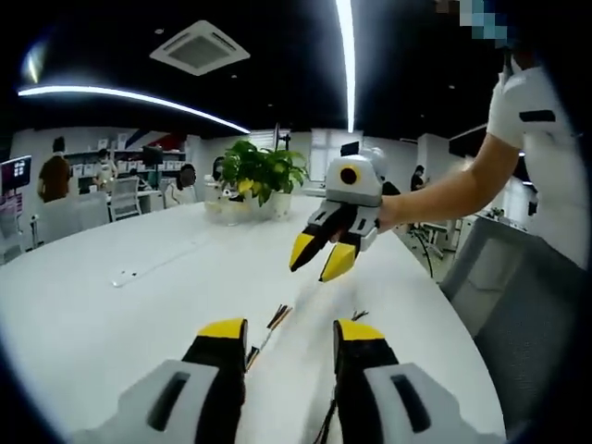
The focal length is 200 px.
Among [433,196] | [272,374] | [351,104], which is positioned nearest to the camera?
[272,374]

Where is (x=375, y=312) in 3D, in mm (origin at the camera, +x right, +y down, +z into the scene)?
(121, 123, 256)

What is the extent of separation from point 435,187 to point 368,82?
347.8 cm

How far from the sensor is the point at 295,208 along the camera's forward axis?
1.148 meters

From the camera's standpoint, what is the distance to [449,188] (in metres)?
0.265

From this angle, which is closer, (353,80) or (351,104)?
(353,80)

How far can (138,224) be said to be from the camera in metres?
0.630

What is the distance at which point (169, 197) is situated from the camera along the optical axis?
6.283 ft

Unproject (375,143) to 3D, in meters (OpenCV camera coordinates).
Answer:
(2.441, -2.595, 5.125)

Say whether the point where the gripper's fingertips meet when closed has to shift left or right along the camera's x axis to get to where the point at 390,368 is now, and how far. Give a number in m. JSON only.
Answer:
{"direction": "right", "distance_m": 0.040}

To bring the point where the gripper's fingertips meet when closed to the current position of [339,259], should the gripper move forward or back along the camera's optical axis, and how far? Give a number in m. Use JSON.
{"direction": "forward", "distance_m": 0.068}

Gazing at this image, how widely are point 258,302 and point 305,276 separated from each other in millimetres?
118

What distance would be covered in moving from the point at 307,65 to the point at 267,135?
11.498 ft

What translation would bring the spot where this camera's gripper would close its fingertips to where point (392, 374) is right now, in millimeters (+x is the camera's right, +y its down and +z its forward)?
(39, 2, -74)

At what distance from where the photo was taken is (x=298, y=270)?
1.263 feet

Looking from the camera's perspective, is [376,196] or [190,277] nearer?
[376,196]

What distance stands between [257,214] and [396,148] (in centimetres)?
582.0

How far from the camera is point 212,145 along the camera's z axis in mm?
6020

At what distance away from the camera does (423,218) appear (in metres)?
0.303

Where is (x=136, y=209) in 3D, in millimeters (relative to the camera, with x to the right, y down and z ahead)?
(-2283, -295, 2136)

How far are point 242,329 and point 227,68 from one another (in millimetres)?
3521

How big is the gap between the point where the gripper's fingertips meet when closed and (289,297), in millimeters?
176

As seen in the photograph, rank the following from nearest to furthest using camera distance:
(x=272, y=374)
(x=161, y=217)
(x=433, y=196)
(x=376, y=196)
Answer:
(x=272, y=374)
(x=376, y=196)
(x=433, y=196)
(x=161, y=217)

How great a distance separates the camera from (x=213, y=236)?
0.557m

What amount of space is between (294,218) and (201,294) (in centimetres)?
63.4

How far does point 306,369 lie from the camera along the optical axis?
16.1 cm

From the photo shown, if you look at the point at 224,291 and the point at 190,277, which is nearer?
the point at 224,291
